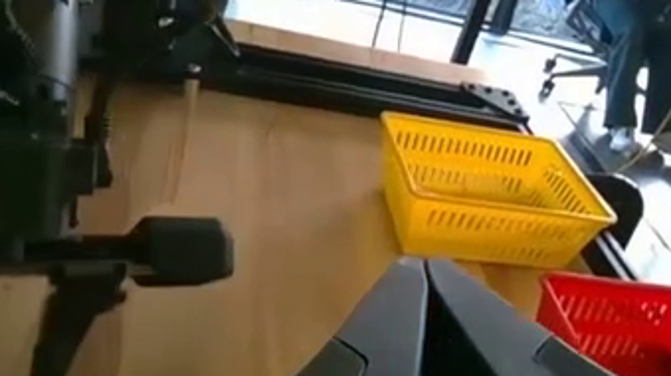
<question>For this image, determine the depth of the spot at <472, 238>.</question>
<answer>~431 millimetres.</answer>
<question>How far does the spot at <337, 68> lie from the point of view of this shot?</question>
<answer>~629 millimetres.</answer>
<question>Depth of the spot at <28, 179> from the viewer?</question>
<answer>~215 millimetres.</answer>
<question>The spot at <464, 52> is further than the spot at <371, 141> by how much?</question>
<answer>~2087 millimetres.</answer>
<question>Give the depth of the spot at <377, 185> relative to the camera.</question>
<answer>~506 millimetres.</answer>
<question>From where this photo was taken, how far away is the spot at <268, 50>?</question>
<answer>~625 millimetres.</answer>
